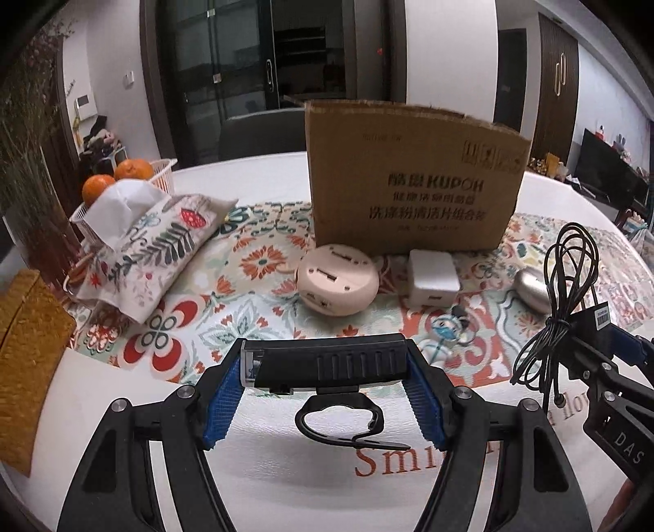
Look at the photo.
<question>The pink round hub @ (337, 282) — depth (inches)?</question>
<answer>Roughly 8 in from the viewpoint.</answer>
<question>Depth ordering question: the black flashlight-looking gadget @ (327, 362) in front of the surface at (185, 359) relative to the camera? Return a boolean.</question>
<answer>True</answer>
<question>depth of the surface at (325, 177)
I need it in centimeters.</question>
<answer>About 20 cm.</answer>
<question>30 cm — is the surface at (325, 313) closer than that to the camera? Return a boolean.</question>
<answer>True</answer>
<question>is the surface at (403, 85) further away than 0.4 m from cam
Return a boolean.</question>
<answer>True</answer>
